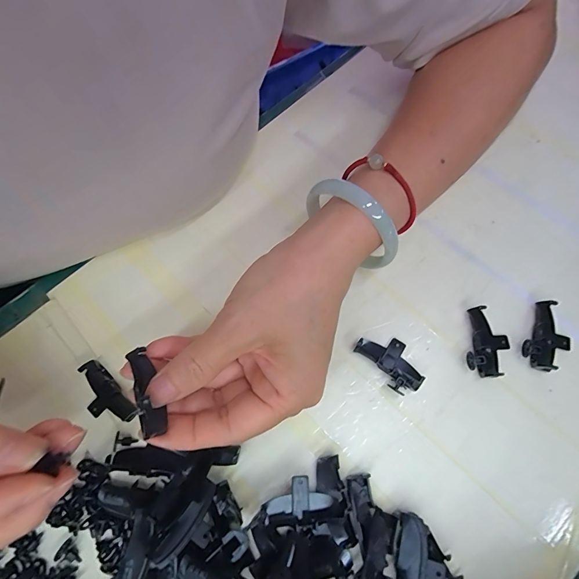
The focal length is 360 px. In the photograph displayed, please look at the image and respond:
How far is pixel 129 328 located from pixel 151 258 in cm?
5.0

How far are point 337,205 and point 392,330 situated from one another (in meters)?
0.09

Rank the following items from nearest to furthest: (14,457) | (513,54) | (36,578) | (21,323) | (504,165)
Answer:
(14,457), (36,578), (513,54), (21,323), (504,165)

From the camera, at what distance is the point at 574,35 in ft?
1.04

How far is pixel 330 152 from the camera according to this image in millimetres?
274

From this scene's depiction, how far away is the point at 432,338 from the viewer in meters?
0.22

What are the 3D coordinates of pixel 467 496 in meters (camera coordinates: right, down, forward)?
(0.094, 0.110, 0.191)

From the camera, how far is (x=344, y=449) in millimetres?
202

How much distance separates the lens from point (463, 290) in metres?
0.23

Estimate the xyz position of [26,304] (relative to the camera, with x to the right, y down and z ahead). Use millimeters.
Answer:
(-175, 10, 240)

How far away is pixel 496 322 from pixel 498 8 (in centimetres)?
17.9

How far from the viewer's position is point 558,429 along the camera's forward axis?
199 millimetres

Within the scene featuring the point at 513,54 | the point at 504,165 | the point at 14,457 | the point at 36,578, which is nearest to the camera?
the point at 14,457

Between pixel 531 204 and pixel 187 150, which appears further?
pixel 531 204

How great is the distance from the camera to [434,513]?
18.8 cm

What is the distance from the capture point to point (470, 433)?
20.1 centimetres

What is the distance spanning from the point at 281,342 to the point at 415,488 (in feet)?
0.37

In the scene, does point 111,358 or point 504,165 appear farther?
point 504,165

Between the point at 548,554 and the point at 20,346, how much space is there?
31.8 centimetres

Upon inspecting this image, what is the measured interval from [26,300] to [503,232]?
1.065 feet

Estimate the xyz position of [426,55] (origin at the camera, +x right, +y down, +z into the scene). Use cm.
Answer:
(8.5, -14.5, 22.2)

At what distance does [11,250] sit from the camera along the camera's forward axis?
21.9 cm
